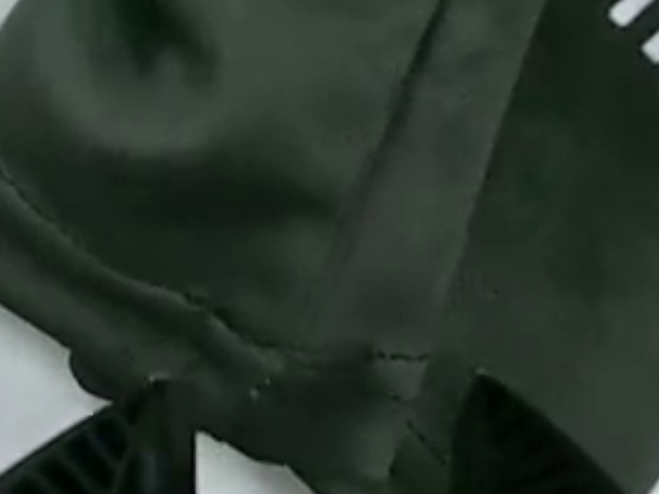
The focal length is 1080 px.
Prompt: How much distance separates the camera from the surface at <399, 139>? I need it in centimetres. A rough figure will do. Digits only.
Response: 14

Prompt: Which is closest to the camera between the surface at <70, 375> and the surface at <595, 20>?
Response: surface at <595, 20>

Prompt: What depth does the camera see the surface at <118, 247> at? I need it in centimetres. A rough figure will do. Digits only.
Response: 15

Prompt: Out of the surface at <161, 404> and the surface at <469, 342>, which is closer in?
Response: surface at <161, 404>

